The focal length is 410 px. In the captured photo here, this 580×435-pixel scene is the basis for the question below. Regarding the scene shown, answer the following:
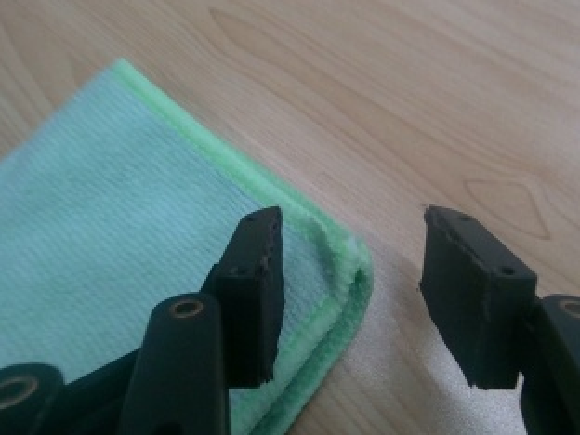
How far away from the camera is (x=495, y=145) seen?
0.136m

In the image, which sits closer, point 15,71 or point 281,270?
point 281,270

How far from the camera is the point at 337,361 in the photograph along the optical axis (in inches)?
4.25

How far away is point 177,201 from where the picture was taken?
0.111 metres

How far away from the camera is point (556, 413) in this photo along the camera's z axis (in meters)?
0.059

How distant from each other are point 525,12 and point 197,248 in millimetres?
161

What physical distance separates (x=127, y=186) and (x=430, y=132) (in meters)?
0.100

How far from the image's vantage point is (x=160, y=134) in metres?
0.122

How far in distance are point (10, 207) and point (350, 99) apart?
0.111m

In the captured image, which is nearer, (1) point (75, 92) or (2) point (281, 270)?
(2) point (281, 270)

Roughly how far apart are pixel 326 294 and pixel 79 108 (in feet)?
0.323

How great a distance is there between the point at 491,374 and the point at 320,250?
4.5 centimetres

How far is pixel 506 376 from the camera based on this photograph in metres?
0.072

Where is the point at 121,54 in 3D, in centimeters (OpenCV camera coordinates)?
(-6.7, -6.5, 16.6)

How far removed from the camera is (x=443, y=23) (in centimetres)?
15.9

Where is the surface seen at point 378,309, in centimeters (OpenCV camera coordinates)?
(2.6, 2.7, 11.6)

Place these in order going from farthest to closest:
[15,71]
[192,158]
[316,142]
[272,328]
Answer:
[15,71] > [316,142] > [192,158] > [272,328]

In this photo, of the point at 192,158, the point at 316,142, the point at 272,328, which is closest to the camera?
the point at 272,328

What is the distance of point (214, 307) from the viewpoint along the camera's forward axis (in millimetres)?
68

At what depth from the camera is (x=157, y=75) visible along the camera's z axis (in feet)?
0.525

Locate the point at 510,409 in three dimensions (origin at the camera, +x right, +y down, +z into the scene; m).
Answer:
(0.060, 0.052, 0.105)

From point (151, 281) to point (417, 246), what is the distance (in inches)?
3.06

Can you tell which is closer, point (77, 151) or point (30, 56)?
point (77, 151)
